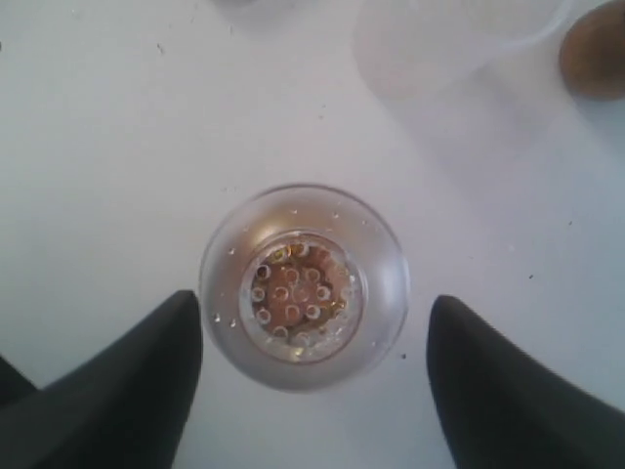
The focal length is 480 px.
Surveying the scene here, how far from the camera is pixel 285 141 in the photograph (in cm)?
36.6

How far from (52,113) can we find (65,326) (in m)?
0.149

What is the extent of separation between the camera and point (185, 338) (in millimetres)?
105

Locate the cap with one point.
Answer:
[304,288]

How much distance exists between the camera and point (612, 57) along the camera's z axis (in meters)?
0.345

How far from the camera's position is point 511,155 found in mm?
394

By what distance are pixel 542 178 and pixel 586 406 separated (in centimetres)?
36.0

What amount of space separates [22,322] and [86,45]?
0.653 ft

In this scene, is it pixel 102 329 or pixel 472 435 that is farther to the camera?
pixel 102 329

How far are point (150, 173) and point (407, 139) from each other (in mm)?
197

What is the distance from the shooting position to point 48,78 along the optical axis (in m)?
0.344

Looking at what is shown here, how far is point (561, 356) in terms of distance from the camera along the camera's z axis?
1.283 ft

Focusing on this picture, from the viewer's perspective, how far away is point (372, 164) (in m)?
0.376

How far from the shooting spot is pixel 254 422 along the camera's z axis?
35.1 cm

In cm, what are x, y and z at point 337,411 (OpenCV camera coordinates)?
(1.9, 14.8, 36.1)

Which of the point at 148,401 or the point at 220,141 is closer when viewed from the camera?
the point at 148,401

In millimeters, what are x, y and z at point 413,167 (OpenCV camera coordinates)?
(81, -36, 381)

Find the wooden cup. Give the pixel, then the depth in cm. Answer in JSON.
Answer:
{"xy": [593, 54], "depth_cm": 35.8}

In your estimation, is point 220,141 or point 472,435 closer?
point 472,435
